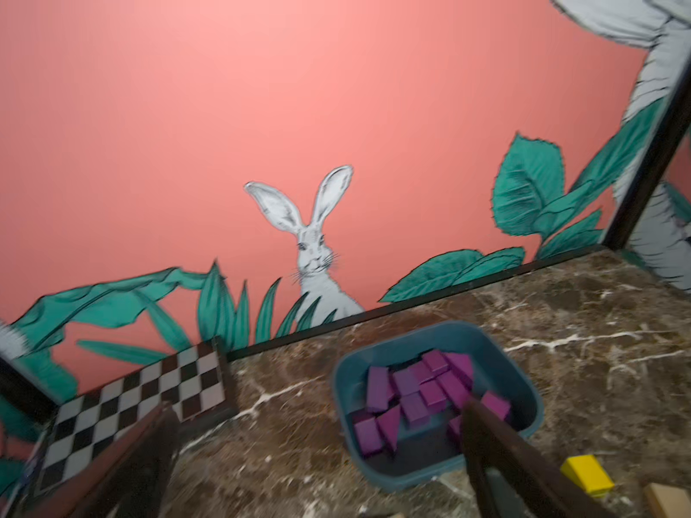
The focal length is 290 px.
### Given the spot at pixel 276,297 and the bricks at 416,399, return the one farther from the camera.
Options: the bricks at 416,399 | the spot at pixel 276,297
the spot at pixel 276,297

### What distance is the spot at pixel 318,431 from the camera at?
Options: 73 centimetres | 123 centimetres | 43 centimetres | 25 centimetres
43 centimetres

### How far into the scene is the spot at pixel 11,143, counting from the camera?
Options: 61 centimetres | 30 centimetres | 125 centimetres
30 centimetres

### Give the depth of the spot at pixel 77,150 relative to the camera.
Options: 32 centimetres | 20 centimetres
32 centimetres

